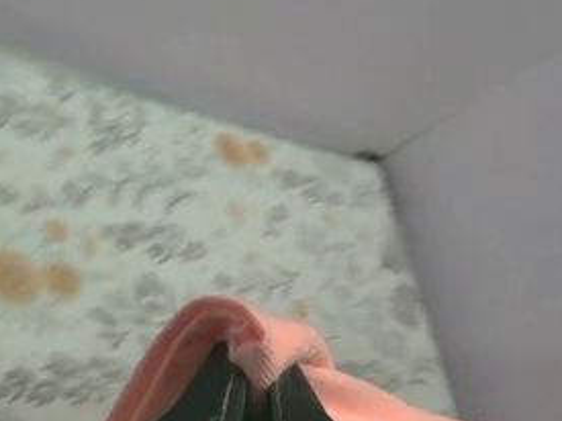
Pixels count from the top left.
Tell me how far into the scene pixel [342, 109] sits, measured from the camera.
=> about 85.3 centimeters
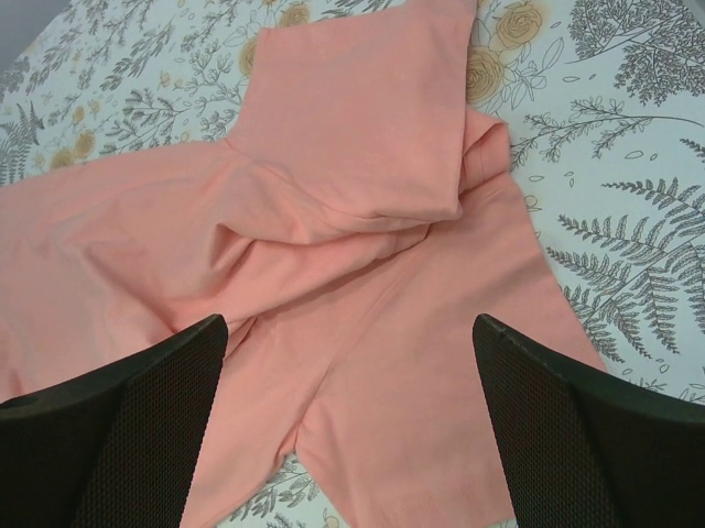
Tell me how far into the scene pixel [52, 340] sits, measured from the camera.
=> about 43.0 centimeters
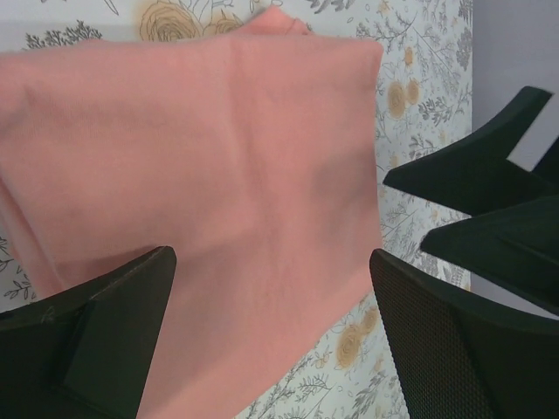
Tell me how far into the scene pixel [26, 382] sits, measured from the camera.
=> about 6.3 centimeters
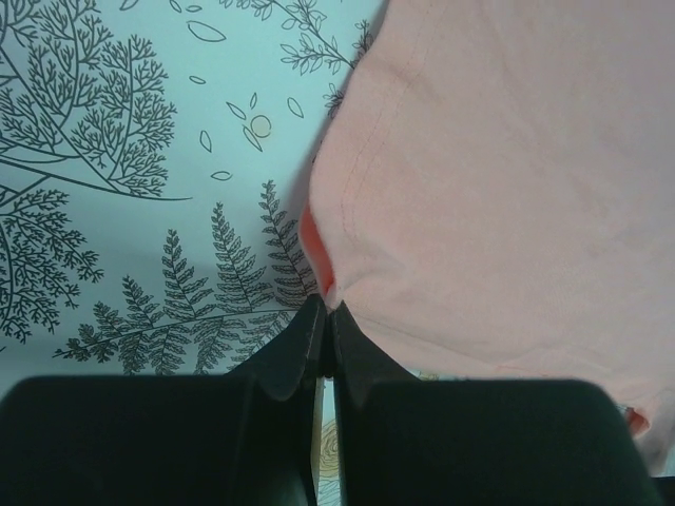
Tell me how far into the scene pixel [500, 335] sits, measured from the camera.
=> about 24.0 centimeters
